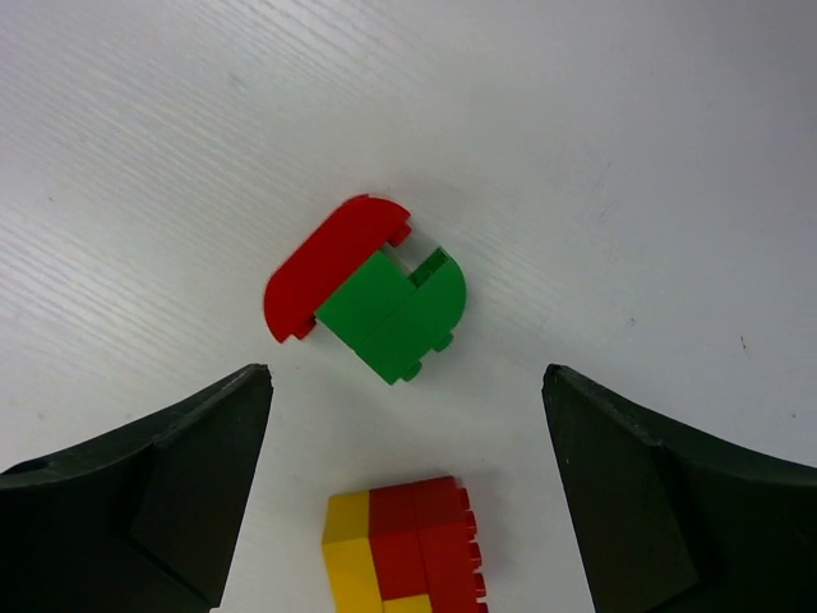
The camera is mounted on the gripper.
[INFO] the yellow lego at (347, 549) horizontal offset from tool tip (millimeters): left by 22
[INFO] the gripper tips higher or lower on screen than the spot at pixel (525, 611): higher
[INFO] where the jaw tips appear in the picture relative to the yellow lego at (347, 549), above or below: above
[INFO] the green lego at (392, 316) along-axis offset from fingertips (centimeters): 2.8
